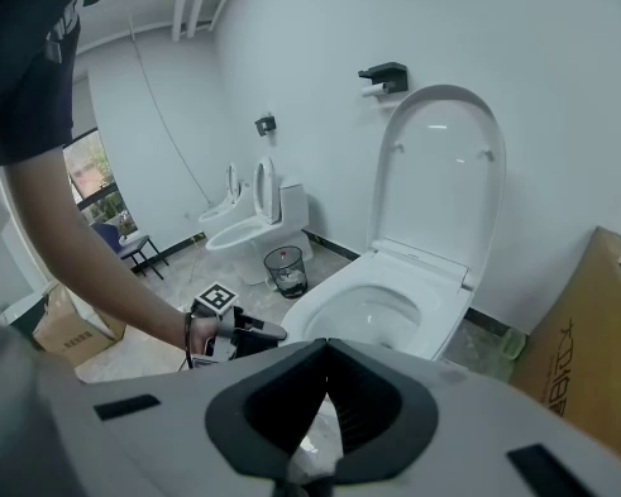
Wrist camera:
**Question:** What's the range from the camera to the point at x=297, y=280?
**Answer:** 46.9 inches

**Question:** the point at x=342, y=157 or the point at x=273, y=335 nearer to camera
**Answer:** The point at x=273, y=335

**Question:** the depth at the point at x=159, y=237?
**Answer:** 89.6 inches

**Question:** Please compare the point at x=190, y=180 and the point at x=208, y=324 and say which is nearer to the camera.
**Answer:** The point at x=208, y=324

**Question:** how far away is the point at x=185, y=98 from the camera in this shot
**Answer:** 73.7 inches

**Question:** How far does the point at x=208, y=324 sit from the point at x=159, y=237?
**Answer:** 106.6 inches

